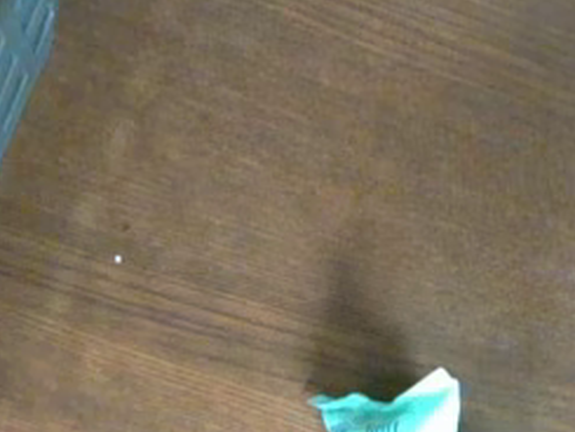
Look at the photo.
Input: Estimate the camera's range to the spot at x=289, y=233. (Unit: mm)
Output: 370
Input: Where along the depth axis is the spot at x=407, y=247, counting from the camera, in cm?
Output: 37.2
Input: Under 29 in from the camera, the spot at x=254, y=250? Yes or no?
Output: Yes.
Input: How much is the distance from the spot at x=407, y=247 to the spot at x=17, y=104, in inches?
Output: 7.7
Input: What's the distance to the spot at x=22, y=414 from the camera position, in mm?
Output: 349
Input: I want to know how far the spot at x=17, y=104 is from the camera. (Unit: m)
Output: 0.354
